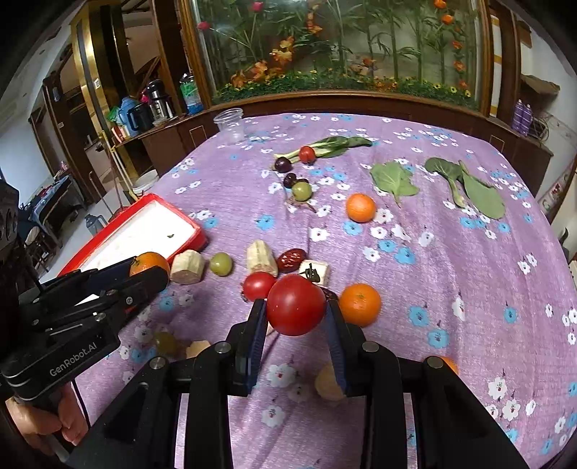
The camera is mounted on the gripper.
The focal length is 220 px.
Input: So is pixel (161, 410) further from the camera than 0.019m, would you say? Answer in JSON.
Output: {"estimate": true}
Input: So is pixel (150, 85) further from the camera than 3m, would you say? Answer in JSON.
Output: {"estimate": false}
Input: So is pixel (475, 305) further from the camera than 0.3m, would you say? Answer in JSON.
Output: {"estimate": false}
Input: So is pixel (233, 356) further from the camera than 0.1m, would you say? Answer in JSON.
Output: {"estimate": false}
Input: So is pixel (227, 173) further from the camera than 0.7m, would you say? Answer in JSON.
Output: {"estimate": false}
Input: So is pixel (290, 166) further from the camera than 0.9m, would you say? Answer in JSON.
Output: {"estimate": false}
